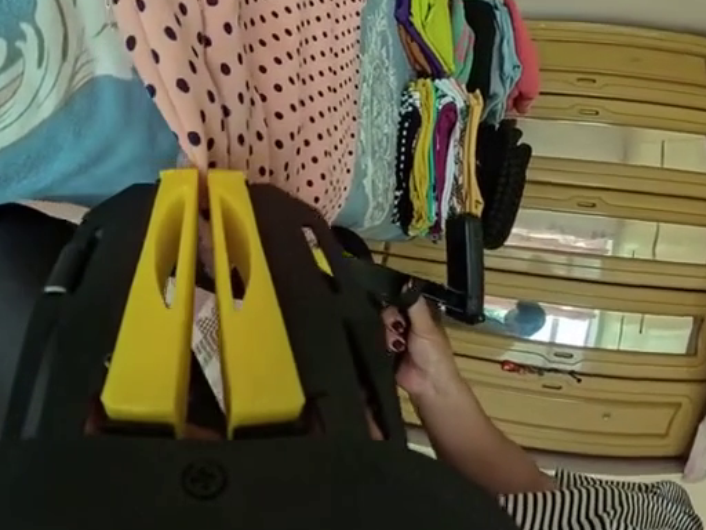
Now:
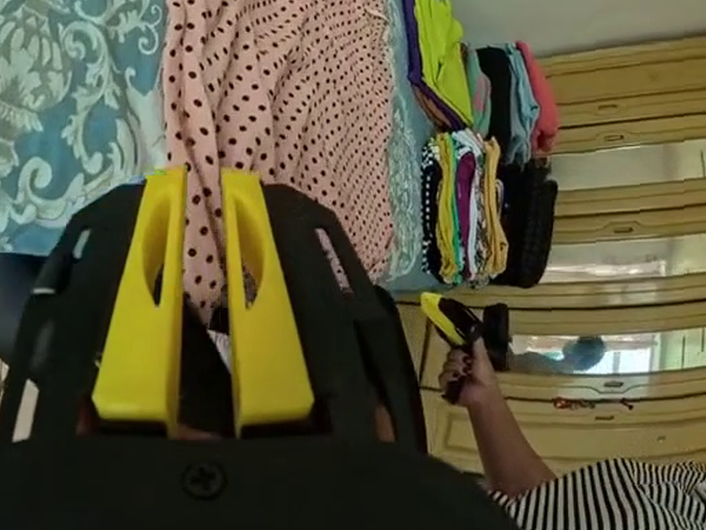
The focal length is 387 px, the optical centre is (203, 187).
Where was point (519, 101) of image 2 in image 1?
[501, 58]
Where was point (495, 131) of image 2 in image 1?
[477, 85]
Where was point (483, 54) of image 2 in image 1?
[469, 4]
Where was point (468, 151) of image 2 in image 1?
[450, 101]
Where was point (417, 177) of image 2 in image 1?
[395, 122]
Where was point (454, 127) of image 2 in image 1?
[435, 74]
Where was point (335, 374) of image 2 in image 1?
on the gripper
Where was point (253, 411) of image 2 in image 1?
on the gripper
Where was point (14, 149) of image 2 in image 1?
out of view
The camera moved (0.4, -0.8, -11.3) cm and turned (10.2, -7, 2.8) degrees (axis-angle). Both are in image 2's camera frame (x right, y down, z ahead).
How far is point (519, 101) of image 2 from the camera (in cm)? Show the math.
Same point in image 1: (501, 58)
Lens distortion: too large to triangulate
Depth by eye ≈ 119.3 cm
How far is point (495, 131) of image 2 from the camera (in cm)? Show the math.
Same point in image 1: (477, 85)
Lens distortion: too large to triangulate
Depth by eye ≈ 124.4 cm
